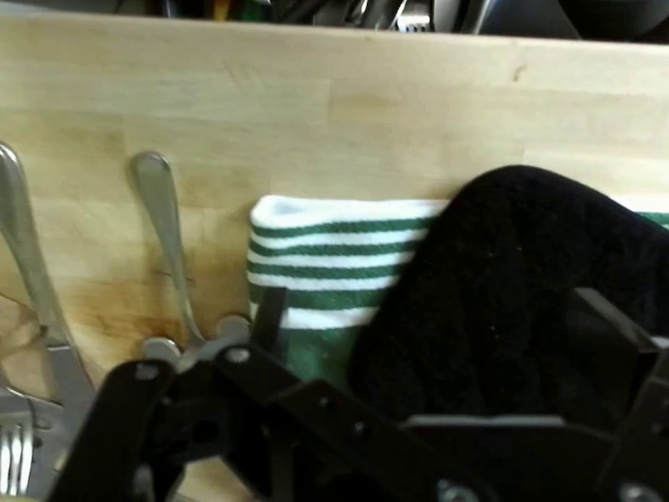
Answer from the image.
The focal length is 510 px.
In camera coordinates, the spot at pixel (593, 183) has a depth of 259 mm.
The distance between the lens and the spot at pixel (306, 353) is 285 mm.
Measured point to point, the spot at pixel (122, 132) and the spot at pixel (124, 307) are 100 mm apart.
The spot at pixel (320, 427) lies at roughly 86 mm from the camera.
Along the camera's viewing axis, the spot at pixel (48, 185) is 266 mm out.
